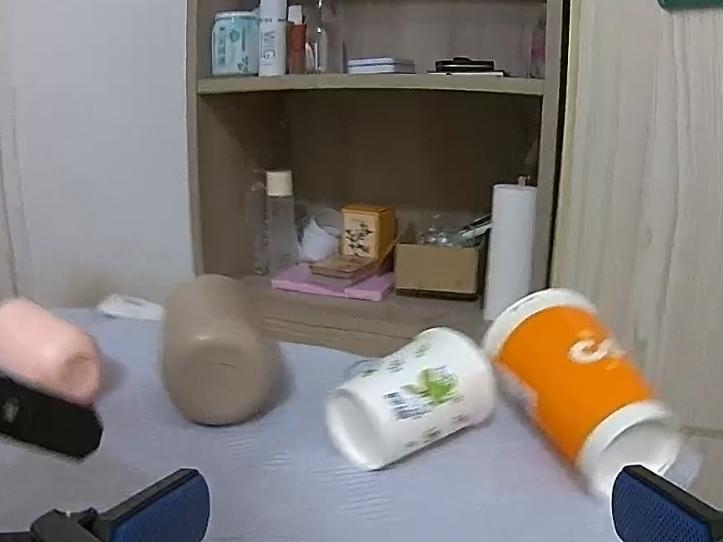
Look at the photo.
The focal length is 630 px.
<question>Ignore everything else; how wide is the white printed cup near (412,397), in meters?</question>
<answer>0.056</answer>
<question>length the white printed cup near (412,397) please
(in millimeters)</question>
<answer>103</answer>
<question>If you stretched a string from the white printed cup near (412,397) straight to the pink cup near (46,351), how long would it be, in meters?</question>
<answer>0.251</answer>
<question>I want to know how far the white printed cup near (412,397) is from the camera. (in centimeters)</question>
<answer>34.3</answer>
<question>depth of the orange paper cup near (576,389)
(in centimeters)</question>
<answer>34.7</answer>
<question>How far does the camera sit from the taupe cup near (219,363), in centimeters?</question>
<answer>36.7</answer>
